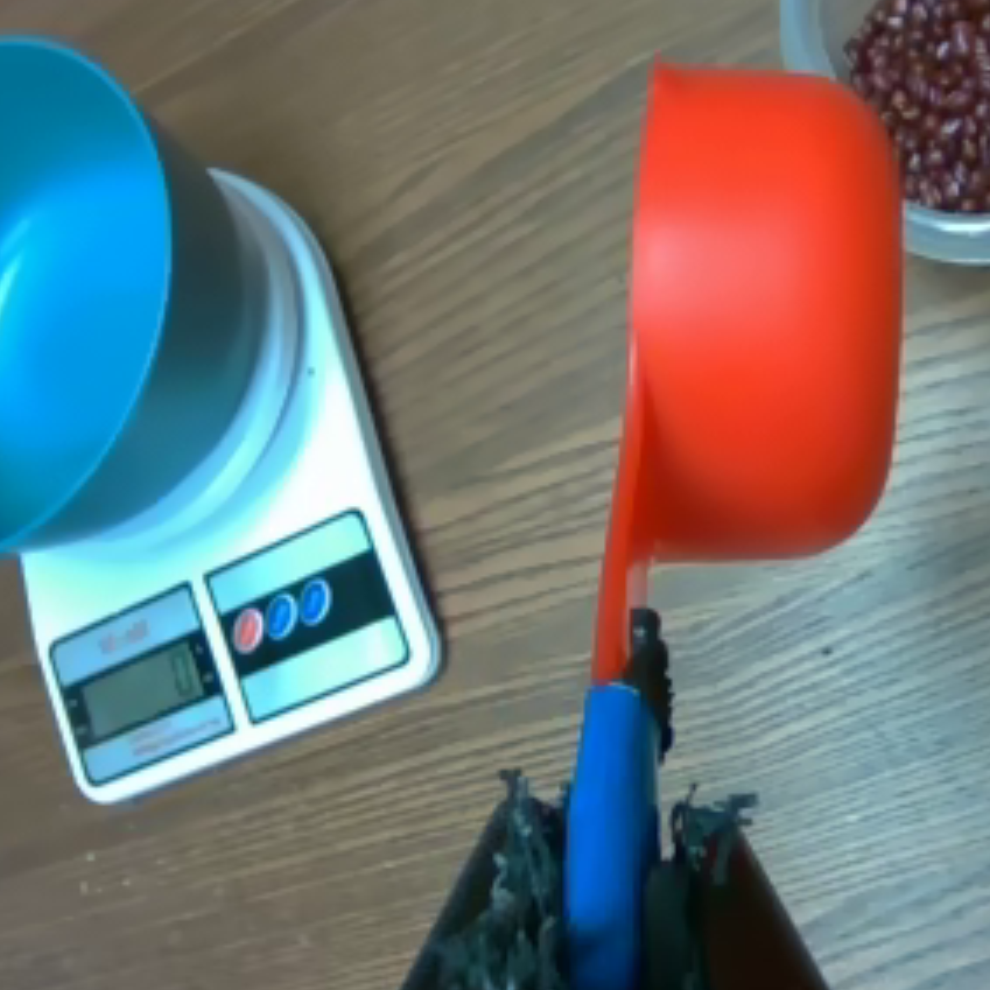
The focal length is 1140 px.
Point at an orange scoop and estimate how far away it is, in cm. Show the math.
Pixel: (767, 222)
Edge pixels: (630, 373), (895, 397)
Apparent size = sqrt((895 - 630)^2 + (397 - 373)^2) = 266 px
Real size ≈ 2.8 cm
Distance from the camera = focal length * real size / apparent size = 1140 * 2.8 / 266 = 12.0 cm
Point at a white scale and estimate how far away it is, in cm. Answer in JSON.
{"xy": [229, 617], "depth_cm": 39.6}
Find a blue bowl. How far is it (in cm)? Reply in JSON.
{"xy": [12, 320], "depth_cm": 42.0}
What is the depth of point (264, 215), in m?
0.408
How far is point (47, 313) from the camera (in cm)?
41.7
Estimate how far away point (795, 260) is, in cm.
11.4
